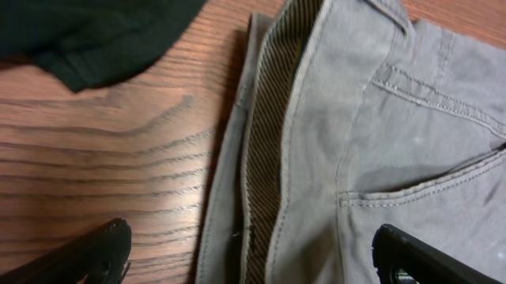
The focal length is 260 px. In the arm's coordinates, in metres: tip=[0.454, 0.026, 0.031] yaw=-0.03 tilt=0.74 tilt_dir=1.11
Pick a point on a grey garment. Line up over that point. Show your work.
Grey garment: pixel (218, 270)
Where the gripper would land: (225, 222)
Error right in the image ≈ -0.001 m
Error up in the image ≈ -0.023 m
Image right, in the arm's axes = (cos(yaw), sin(yaw)) = (cos(-0.03), sin(-0.03)) = (1.000, -0.030)
Image up, in the arm's axes = (-sin(yaw), cos(yaw)) = (0.030, 1.000)
Move = error right × image right + error up × image up = -0.001 × (1.000, -0.030) + (-0.023) × (0.030, 1.000) = (-0.002, -0.023) m
New position = tip + move = (0.454, 0.026) + (-0.002, -0.023) = (0.452, 0.003) m
Length of the move = √((-0.002)² + (-0.023)²) = 0.023 m
Lined up before the move (within 0.02 m)? 0.023 ≥ 0.02, so no
